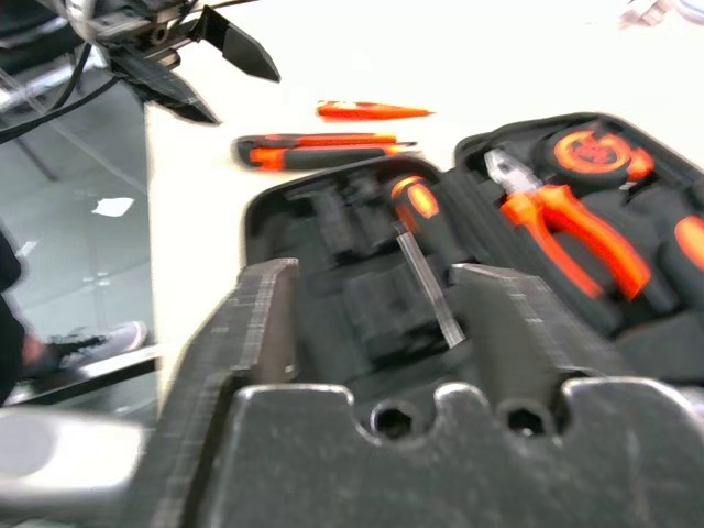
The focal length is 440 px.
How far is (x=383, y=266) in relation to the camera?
0.877 feet

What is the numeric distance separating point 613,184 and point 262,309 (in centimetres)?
27.4

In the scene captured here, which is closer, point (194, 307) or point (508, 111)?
point (194, 307)

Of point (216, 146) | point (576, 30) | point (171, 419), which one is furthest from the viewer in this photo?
point (576, 30)

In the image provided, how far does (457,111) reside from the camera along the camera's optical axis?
38.4 centimetres

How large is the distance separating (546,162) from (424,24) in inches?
12.05

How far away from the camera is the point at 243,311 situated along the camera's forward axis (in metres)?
0.077

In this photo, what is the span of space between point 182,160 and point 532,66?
34.0cm

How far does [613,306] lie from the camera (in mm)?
226

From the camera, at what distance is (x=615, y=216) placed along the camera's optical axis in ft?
0.838

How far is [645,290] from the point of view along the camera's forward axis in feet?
0.738

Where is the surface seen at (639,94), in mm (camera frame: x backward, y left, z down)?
(-373, -249, -144)

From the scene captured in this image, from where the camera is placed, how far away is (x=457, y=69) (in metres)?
0.431

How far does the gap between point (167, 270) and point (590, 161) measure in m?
0.287

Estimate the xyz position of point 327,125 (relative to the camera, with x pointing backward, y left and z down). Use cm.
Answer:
(-38.8, 1.9, -12.0)

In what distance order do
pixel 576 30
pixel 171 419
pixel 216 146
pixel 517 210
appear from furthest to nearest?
pixel 576 30, pixel 216 146, pixel 517 210, pixel 171 419

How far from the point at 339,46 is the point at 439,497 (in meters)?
0.517

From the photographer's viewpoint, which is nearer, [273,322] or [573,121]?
[273,322]

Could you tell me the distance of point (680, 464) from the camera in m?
0.049

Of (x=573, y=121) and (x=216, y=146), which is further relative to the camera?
(x=216, y=146)

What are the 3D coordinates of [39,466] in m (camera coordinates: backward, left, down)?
(-0.364, 0.261, 0.173)

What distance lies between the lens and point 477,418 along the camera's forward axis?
0.056 meters

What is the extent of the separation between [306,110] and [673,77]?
0.327 meters
